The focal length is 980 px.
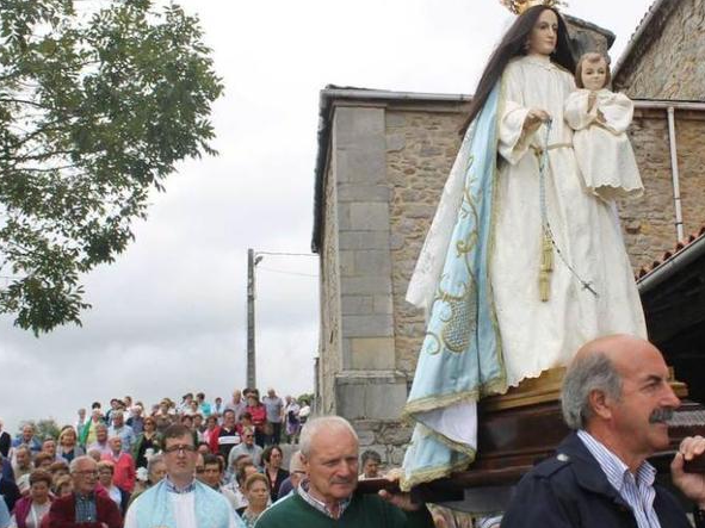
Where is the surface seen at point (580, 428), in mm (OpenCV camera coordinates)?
(497, 359, 2117)

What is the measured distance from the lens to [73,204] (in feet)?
32.8

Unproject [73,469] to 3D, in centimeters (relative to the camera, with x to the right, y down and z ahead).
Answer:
(-167, 123, 594)

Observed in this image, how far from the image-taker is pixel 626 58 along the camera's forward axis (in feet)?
56.6

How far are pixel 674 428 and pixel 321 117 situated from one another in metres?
11.1

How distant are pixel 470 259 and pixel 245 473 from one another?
4.91 m

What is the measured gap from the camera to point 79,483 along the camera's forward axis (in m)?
5.95

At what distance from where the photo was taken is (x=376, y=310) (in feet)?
39.5

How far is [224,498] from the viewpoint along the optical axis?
15.0 feet

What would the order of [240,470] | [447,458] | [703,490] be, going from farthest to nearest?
1. [240,470]
2. [447,458]
3. [703,490]

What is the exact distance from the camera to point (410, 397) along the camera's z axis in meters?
3.03

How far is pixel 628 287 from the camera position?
328 centimetres

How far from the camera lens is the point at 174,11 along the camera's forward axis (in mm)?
10480

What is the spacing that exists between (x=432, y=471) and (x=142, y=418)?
37.2ft

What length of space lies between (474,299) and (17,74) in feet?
22.8

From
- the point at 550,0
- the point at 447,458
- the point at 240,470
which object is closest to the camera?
the point at 447,458

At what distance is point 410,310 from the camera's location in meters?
12.1

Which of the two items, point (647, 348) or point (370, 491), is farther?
point (370, 491)

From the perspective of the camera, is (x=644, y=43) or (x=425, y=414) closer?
(x=425, y=414)

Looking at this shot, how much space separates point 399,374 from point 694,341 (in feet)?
11.2

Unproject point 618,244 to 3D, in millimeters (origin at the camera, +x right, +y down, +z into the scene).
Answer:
(920, -66, 3343)

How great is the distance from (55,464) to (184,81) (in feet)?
13.8
